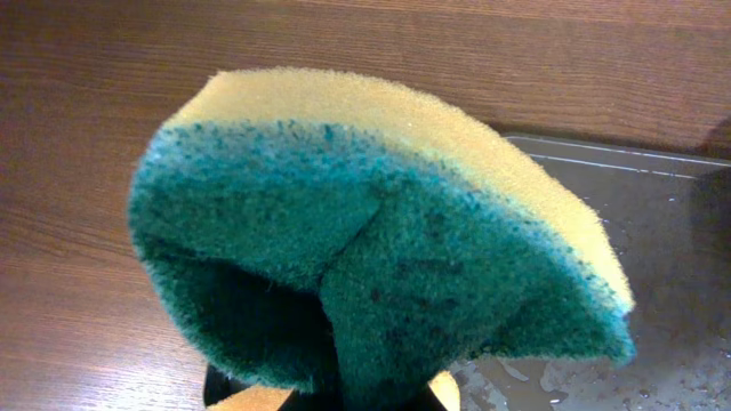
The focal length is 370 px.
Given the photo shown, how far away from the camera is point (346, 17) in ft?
1.195

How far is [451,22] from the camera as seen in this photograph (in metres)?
0.357

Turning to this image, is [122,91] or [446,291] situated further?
[122,91]

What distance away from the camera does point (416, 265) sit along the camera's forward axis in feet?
0.197

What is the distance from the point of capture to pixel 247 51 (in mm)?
367

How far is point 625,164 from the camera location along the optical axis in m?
0.330

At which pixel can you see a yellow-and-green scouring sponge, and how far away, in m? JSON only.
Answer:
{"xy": [377, 228], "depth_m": 0.059}

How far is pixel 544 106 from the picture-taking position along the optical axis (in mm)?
344

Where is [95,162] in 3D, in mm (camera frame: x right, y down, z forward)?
(-271, -43, 366)

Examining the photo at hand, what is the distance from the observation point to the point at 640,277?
324 mm

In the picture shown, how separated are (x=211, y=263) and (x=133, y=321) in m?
0.360

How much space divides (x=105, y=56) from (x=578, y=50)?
1.538 feet

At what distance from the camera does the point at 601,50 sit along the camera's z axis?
346 mm

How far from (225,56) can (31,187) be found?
0.771ft

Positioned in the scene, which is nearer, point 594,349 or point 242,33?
point 594,349

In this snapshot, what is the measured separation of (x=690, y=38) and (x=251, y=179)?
1.495 feet

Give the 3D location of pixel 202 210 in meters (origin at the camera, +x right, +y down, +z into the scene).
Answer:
(-0.024, 0.001, 0.054)

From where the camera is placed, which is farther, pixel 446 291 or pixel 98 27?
pixel 98 27
